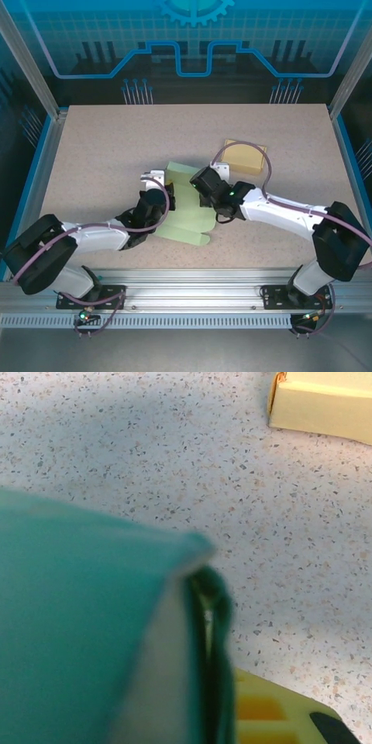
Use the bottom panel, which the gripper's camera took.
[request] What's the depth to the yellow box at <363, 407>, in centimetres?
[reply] The yellow box at <363, 407> sits about 18.5 centimetres away.
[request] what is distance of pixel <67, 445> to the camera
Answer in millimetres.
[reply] 245 millimetres.
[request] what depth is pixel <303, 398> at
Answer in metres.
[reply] 0.191 metres.
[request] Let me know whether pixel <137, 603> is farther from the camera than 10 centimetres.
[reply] Yes.
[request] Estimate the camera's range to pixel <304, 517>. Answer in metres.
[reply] I'd say 0.206 metres.
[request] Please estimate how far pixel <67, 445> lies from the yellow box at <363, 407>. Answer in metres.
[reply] Approximately 0.207 metres.
